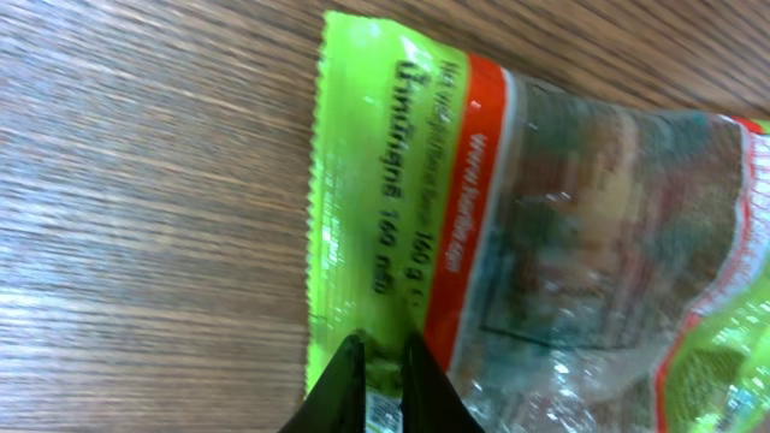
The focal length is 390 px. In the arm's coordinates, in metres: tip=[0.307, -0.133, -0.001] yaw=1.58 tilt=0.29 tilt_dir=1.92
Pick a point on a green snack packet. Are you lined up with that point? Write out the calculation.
Green snack packet: at (542, 218)
Going straight down, the gripper lands at: (383, 355)
Error right in the image ≈ 0.037 m
Error up in the image ≈ 0.033 m
Image right, in the arm's axes = (cos(yaw), sin(yaw)) = (cos(1.58), sin(1.58)) = (-0.009, 1.000)
Image up, in the arm's axes = (-sin(yaw), cos(yaw)) = (-1.000, -0.009)
Move = error right · image right + error up · image up = 0.037 · (-0.009, 1.000) + 0.033 · (-1.000, -0.009) = (-0.033, 0.037) m
New position = tip + move = (0.307, -0.133) + (-0.033, 0.037) = (0.274, -0.096) m
Distance to move = √((-0.033)² + 0.037²) = 0.050 m
Lined up (within 0.02 m)? 0.050 ≥ 0.02, so no
